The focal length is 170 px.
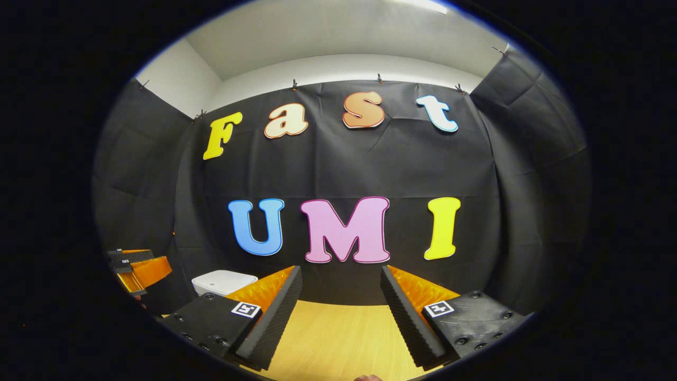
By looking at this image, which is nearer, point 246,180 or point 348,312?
point 348,312

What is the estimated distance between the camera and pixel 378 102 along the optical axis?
69.9 cm

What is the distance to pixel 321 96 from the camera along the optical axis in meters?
0.76

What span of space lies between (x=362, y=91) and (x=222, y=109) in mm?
1008

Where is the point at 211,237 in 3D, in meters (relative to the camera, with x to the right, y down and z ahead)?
(-0.807, 0.305, 0.815)

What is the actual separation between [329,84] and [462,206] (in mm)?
961

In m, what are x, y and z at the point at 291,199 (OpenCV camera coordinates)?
(-0.217, 0.023, 0.735)

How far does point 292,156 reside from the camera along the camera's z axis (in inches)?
29.59

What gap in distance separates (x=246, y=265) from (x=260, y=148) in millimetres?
724

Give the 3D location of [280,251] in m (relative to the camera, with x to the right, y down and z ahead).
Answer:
(-0.283, 0.308, 0.734)

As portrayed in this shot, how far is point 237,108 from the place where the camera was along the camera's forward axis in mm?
847

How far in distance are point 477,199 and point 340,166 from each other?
0.65m

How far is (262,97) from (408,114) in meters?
0.86

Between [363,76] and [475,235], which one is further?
[363,76]

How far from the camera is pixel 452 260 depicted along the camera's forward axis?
0.58m

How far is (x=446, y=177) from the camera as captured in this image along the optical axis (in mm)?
615

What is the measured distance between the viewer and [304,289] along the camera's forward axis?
0.71 metres

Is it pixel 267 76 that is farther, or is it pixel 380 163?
pixel 267 76

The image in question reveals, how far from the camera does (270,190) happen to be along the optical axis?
760 millimetres

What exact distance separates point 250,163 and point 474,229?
115.0cm

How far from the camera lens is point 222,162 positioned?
32.33 inches
